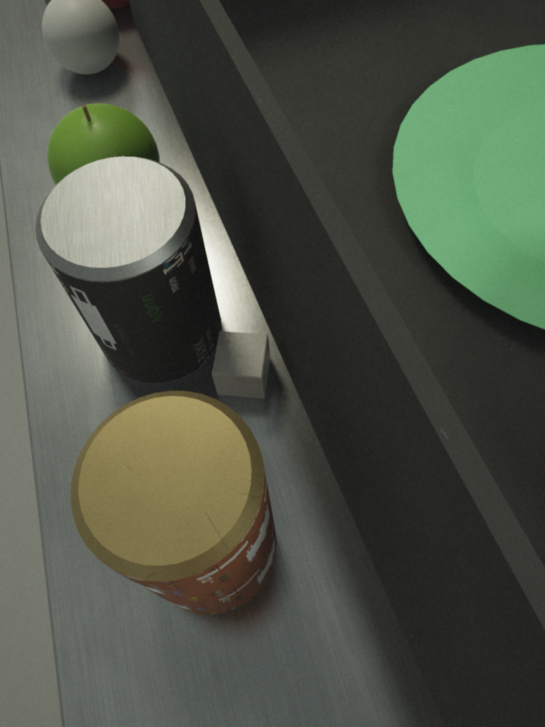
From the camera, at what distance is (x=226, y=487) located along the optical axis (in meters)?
0.195

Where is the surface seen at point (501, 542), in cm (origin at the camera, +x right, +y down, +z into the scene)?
(5.3, 4.1, 13.7)

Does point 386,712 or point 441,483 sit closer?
point 441,483

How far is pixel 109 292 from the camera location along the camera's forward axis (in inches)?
10.38

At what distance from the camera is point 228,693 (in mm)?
275

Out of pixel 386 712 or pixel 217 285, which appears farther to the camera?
pixel 217 285

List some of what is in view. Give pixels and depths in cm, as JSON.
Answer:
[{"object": "bulb", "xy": [81, 34], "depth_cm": 44.1}, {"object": "can", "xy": [134, 265], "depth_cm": 25.6}]

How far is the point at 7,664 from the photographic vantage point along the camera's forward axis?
3.197 ft

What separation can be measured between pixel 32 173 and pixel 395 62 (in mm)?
294

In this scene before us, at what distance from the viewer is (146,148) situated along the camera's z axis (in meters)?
0.375

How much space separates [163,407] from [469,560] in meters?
0.111

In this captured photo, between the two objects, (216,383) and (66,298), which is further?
(66,298)

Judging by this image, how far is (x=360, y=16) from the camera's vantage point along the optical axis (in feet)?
1.645

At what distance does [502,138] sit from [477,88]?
1.82 inches

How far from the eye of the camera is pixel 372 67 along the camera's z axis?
1.543 feet

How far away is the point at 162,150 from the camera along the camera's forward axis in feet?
1.448

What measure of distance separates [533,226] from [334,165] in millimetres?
141

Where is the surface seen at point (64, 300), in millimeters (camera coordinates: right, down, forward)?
(-134, -40, 382)
